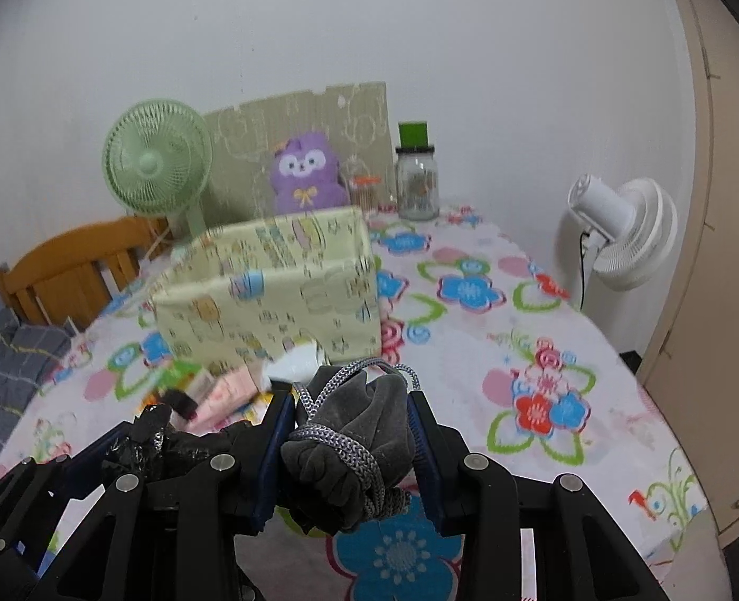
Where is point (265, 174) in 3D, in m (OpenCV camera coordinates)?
(-0.226, -0.283, 0.661)

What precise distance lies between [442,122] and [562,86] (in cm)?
35.1

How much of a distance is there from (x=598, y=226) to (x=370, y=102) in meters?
0.566

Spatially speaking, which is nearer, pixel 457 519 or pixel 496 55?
pixel 457 519

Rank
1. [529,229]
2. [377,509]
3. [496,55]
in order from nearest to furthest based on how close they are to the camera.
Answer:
[377,509], [496,55], [529,229]

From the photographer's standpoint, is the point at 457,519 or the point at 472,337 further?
the point at 472,337

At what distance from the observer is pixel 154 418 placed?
0.098m

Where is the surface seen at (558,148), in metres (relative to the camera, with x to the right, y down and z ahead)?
(0.475, -0.381, 0.649)

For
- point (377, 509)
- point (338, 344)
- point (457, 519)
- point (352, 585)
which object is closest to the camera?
point (457, 519)

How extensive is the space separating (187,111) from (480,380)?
556mm

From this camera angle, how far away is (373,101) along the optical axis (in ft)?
1.958

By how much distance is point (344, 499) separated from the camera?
7.8 cm

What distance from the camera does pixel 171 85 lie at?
515mm

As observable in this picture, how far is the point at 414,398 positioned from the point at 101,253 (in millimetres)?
947

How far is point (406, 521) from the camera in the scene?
0.159 m

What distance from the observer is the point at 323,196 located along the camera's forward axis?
0.571 meters

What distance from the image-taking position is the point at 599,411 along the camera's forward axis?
0.202m

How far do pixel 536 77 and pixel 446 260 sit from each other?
56.8 centimetres

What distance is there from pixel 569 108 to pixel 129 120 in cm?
93.6

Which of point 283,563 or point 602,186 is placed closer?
point 283,563

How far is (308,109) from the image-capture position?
0.597m

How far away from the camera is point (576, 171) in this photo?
67.8cm

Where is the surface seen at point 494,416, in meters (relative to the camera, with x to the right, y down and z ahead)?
(0.094, 0.084, 0.219)
